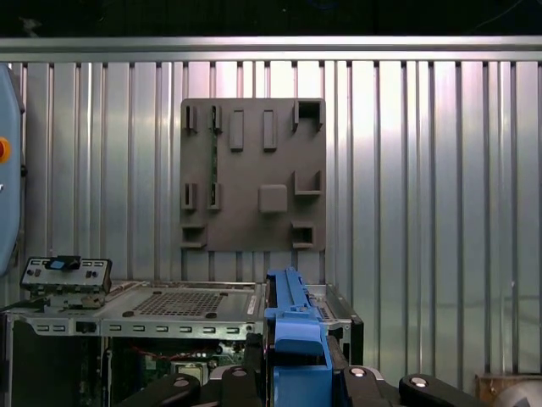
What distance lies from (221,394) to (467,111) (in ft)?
1.725

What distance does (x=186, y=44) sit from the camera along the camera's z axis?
484mm

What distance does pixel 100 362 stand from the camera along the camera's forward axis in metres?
0.456

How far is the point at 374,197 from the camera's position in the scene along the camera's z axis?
482mm

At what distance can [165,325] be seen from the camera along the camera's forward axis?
0.309m

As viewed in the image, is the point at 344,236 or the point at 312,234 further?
the point at 344,236

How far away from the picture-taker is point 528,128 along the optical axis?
0.483m

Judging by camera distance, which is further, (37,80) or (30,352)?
(37,80)

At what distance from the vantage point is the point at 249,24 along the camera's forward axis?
1271 millimetres

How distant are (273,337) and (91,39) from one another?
1.745 ft

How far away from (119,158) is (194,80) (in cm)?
15.7

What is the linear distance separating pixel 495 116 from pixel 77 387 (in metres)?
0.705

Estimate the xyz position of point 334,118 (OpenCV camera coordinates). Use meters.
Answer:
(0.092, -0.129, 0.483)

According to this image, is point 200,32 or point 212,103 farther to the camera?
point 200,32

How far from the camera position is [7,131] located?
17.43 inches

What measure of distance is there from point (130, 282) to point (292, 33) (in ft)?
3.775

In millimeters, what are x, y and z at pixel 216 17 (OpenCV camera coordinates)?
(-211, -729, 1274)

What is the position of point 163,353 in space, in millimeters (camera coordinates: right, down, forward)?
(-104, 139, 319)

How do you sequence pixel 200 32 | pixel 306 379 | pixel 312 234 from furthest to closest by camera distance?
pixel 200 32 → pixel 312 234 → pixel 306 379

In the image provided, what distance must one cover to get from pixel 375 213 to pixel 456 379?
0.876 feet

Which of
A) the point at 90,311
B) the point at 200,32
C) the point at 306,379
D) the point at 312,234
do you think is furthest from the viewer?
the point at 200,32

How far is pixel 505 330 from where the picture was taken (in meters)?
0.479

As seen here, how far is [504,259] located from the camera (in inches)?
18.90
